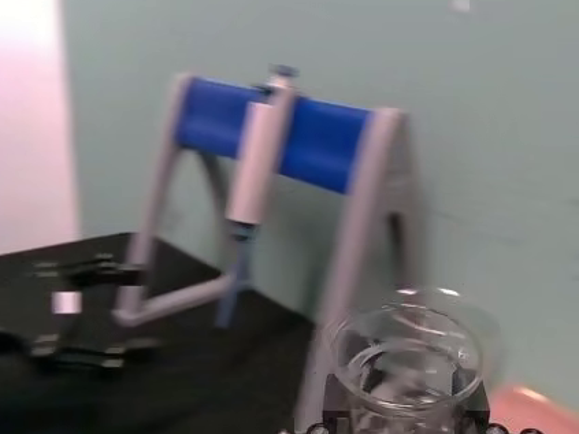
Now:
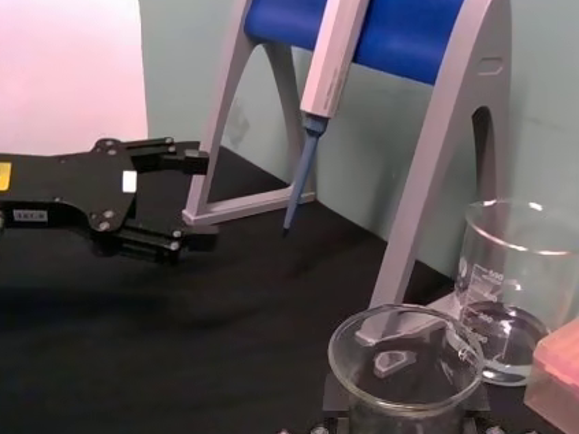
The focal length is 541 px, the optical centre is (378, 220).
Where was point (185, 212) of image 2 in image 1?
[122, 313]
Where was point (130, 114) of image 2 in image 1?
[59, 202]
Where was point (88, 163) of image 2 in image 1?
[26, 288]
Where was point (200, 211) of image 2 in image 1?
[137, 309]
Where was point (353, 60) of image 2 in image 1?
[278, 172]
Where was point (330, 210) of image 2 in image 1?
[263, 297]
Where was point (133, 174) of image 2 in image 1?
[70, 294]
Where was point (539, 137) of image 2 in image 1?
[448, 230]
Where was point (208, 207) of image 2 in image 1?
[144, 304]
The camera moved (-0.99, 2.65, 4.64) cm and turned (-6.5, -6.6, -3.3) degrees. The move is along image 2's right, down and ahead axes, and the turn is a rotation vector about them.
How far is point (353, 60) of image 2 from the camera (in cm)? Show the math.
Same point in image 1: (278, 172)
Lens distortion: small
With the camera's turn undone = (278, 172) rotated by (6.5, 6.6, 3.3) degrees = (345, 106)
Shift in y = 106 - 60 = 46 px
Pixels from centre = 106 - 220 = -114 px
Depth = (focal length · move down - pixels from centre · move ahead) / shift = (541 · 2.65 - (-114) · 4.64) / 46 = (1433.65 - (-528.96)) / 46 = 1962.61 / 46 = 42.7 cm
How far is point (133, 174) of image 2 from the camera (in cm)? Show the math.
Same point in image 1: (70, 294)
Lens distortion: small
With the camera's turn undone = (70, 294) rotated by (6.5, 6.6, 3.3) degrees = (148, 215)
Shift in y = 215 - 174 = 41 px
Pixels from centre = 215 - 220 = -5 px
Depth = (focal length · move down - pixels from centre · move ahead) / shift = (541 · 2.65 - (-5) · 4.64) / 41 = (1433.65 - (-23.2)) / 41 = 1456.85 / 41 = 35.5 cm
